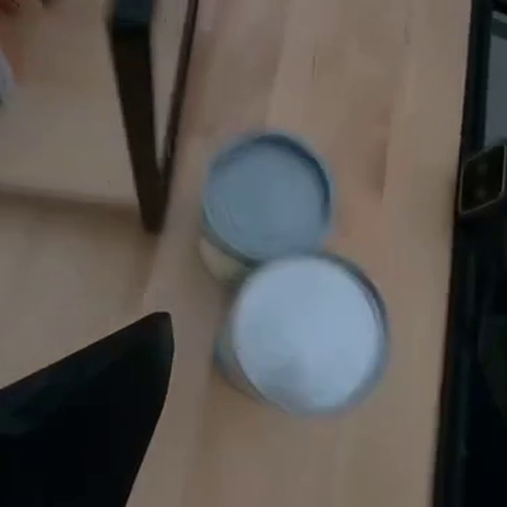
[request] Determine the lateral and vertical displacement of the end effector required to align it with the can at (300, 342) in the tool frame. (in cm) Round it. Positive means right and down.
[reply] (-1, 4)
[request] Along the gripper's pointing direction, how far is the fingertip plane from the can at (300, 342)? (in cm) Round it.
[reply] 7
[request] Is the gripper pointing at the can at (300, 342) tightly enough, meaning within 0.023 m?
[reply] no
